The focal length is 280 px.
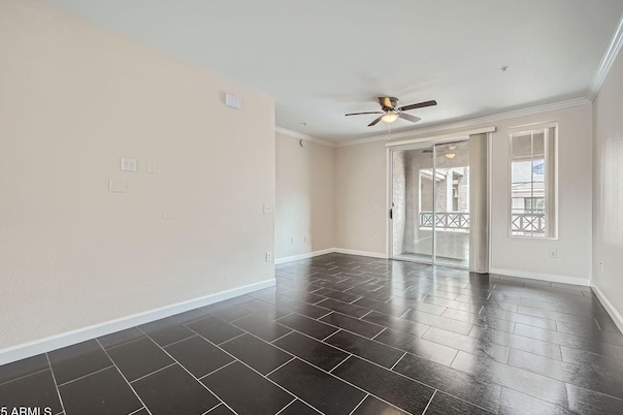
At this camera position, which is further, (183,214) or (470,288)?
(470,288)

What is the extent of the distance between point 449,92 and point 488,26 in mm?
1450

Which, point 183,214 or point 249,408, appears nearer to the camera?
point 249,408

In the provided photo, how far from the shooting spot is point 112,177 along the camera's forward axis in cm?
253

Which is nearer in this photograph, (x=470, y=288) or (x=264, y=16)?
(x=264, y=16)

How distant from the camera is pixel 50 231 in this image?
218 centimetres

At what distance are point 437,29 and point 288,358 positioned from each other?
9.97 ft

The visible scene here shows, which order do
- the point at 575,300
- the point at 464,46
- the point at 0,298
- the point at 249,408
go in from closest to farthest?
the point at 249,408
the point at 0,298
the point at 464,46
the point at 575,300

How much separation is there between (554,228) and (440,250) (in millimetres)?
1822

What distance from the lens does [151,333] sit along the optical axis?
8.25 feet

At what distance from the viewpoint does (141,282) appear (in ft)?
8.87

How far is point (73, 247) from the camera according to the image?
230 centimetres

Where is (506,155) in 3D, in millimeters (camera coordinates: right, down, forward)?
(3255, -866, 4718)

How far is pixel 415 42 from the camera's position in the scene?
2707mm

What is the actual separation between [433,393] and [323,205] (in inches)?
203

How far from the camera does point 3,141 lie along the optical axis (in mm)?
2002

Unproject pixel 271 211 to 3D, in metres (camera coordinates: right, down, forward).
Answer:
(-0.58, 0.05, 4.04)

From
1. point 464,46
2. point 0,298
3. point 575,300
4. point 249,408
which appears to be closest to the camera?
point 249,408

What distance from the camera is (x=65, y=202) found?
226cm

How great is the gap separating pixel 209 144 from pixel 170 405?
2.56 metres

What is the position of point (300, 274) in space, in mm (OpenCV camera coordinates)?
(-190, 1133, 4731)

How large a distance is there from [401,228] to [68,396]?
19.2 ft

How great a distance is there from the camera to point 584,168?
13.3ft
